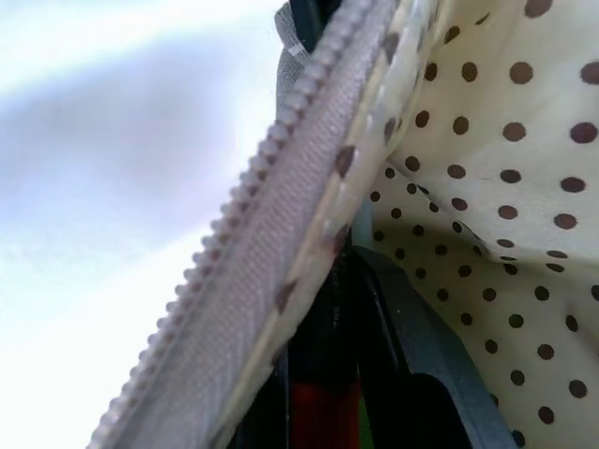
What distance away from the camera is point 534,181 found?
75 millimetres

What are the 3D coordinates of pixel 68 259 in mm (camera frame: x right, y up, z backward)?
(-111, -17, -180)

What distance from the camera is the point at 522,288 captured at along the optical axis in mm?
95

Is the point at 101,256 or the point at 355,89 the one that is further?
the point at 101,256

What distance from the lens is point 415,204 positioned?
11.0 cm

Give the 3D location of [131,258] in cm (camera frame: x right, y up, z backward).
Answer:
(-8.7, -1.8, -19.6)

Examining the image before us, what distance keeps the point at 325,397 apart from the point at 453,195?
55mm

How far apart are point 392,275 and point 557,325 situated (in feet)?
0.160

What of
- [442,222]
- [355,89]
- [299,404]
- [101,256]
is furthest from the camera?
[101,256]

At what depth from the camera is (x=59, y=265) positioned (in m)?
0.178

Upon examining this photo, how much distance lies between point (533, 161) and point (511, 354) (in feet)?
0.163

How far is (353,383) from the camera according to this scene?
7.9 centimetres

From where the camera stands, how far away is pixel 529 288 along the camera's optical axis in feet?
0.308

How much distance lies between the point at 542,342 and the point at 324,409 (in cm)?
5.7

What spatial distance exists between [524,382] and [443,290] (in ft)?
0.095

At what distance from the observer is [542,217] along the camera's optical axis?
7.9 centimetres

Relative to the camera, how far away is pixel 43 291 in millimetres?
172

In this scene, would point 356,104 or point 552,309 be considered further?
point 552,309

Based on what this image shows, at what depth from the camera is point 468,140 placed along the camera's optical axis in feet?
0.260

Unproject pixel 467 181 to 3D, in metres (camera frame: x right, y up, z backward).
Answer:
(0.039, 0.010, -0.084)

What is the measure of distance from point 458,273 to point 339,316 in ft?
0.144

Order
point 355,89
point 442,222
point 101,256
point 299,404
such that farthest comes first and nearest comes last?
point 101,256 → point 442,222 → point 299,404 → point 355,89
